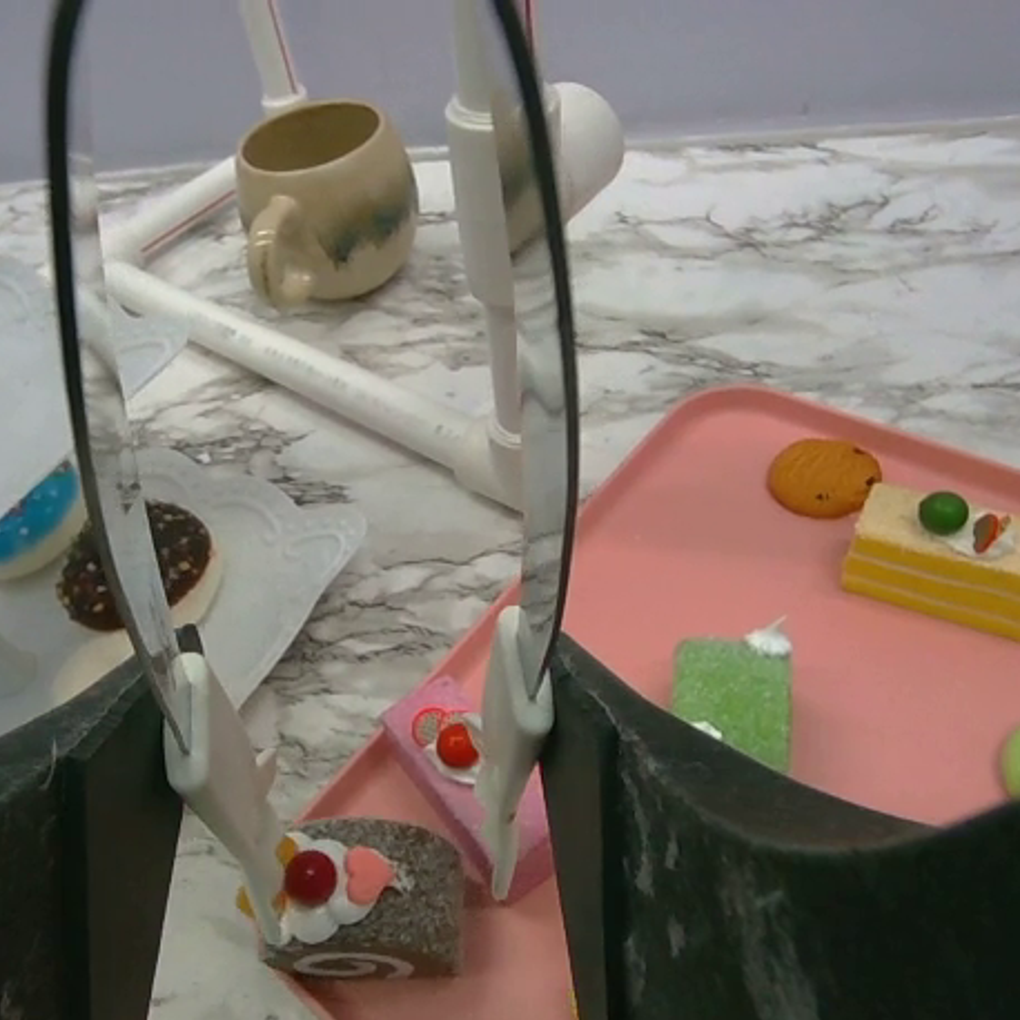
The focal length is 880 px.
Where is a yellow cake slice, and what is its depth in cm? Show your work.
Location: (1007, 584)
Opposite edges: (946, 621), (978, 507)
Apparent size = sqrt((978 - 946)^2 + (621 - 507)^2) = 118 px
True size ≈ 4.1 cm
Depth = focal length * true size / apparent size = 880 * 4.1 / 118 = 30.6 cm
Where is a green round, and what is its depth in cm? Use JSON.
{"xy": [943, 511], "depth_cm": 28.4}
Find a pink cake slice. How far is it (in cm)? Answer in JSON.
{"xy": [453, 800], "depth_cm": 26.4}
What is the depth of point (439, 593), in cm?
36.2
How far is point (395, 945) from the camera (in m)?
0.229
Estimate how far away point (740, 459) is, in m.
0.374
